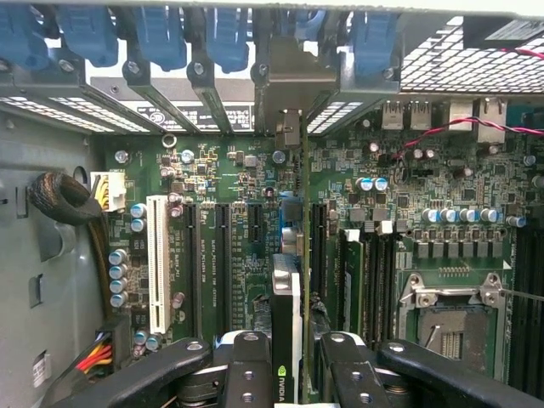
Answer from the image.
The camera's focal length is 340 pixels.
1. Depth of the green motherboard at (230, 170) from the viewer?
0.217 meters.
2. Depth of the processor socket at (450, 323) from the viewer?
0.229 meters.
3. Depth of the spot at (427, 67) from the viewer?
0.146 meters.
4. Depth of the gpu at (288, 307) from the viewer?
0.126 meters.
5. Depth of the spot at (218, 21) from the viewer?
0.090 meters.
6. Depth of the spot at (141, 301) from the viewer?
0.218 meters.
